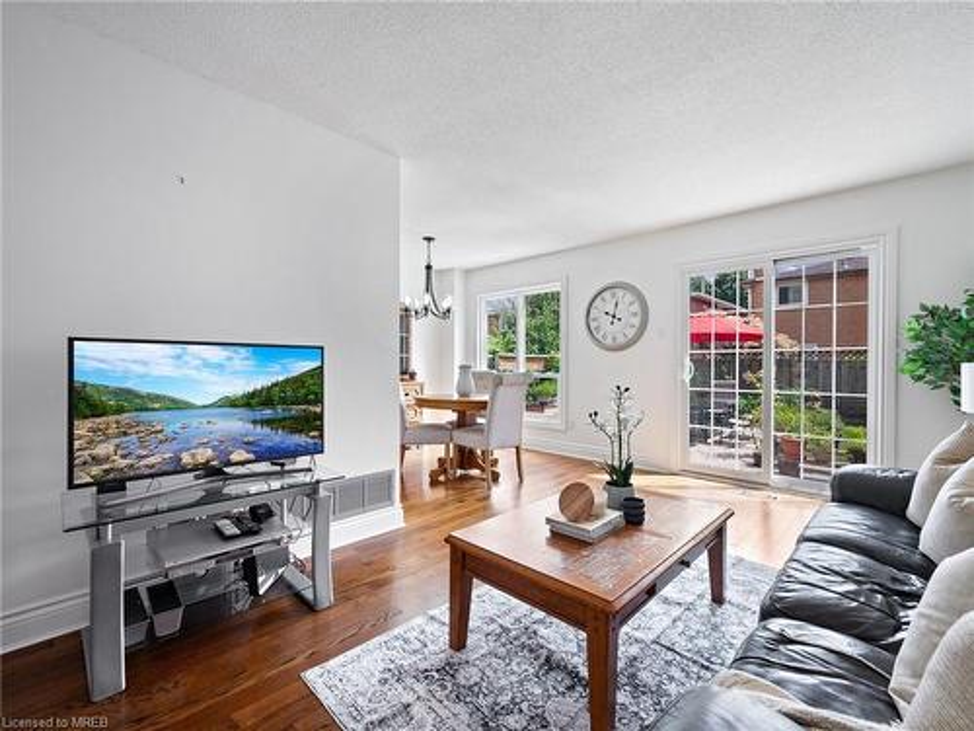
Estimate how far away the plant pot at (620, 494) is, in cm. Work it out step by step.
Edge pixels: (603, 491), (635, 491)
True size across the line of sight ≈ 13.6 cm
Apparent size = 635 − 603 = 32 px
Focal length ≈ 450 px
Distance from the camera = focal length × true size / apparent size = 450 × 13.6 / 32 = 191.2 cm
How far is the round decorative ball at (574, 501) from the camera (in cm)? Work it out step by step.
Edge pixels: (576, 480), (576, 522)
True size across the line of sight ≈ 16.2 cm
Apparent size = 522 − 480 = 42 px
Distance from the camera = focal length × true size / apparent size = 450 × 16.2 / 42 = 173.6 cm
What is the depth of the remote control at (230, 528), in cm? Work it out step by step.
Edge pixels: (214, 528), (243, 528)
True size across the line of sight ≈ 12.2 cm
Apparent size = 243 − 214 = 29 px
Distance from the camera = focal length × true size / apparent size = 450 × 12.2 / 29 = 189.3 cm
